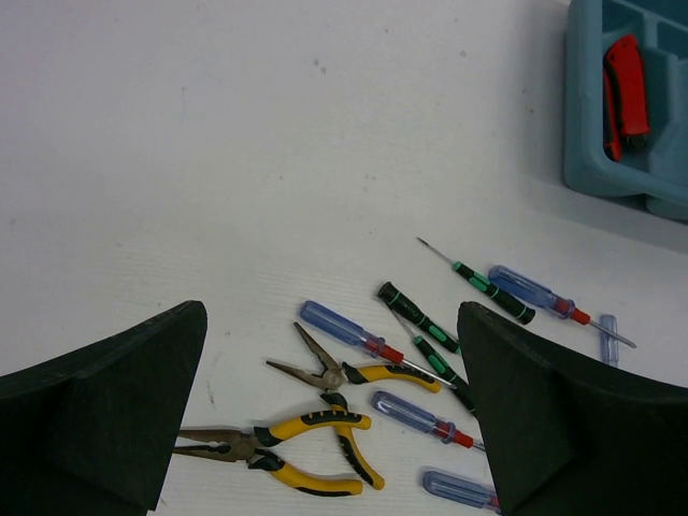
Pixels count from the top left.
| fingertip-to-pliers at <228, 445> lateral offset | 9 centimeters left |
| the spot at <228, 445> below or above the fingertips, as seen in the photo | below |
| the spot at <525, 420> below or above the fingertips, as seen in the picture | below |
